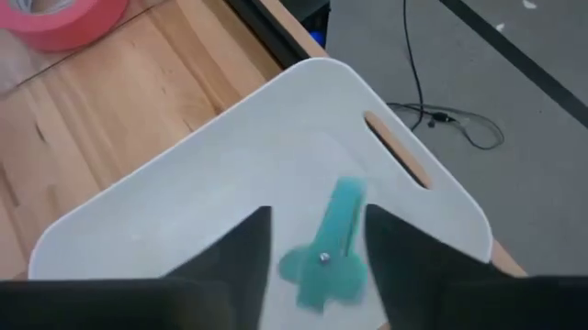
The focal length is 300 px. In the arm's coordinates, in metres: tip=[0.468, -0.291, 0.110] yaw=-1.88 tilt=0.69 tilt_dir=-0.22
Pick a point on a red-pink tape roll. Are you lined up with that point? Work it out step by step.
Red-pink tape roll: pixel (55, 19)
Where the gripper would land, going straight down: (317, 241)
Error right in the image: about -0.223 m
Error up in the image: about 0.186 m
Image right, in the arm's axes = (cos(yaw), sin(yaw)) = (cos(-1.88), sin(-1.88)) = (-0.304, -0.953)
Image up, in the arm's axes = (-sin(yaw), cos(yaw)) = (0.953, -0.304)
Move = error right * image right + error up * image up = -0.223 * (-0.304, -0.953) + 0.186 * (0.953, -0.304) = (0.245, 0.156) m
Goal = tip + move = (0.468, -0.291) + (0.245, 0.156) = (0.713, -0.135) m
Distance to move = sqrt(0.245^2 + 0.156^2) = 0.290 m
Lined up (within 0.02 m)? 0.290 >= 0.02, so no
